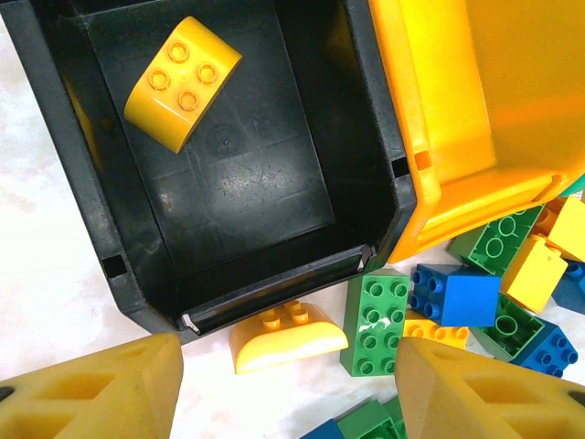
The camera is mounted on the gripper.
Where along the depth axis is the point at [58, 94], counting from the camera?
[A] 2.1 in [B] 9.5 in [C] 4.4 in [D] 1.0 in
C
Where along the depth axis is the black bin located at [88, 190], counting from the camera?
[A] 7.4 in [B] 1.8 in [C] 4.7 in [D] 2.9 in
C
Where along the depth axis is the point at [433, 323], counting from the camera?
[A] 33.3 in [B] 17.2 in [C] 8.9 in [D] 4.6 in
C
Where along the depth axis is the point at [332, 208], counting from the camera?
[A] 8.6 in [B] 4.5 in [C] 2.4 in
A
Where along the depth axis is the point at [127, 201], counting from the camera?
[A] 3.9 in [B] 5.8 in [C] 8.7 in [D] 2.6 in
B
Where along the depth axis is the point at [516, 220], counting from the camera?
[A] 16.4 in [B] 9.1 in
B
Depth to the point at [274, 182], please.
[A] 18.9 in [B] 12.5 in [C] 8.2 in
C
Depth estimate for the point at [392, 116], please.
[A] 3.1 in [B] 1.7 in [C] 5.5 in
C
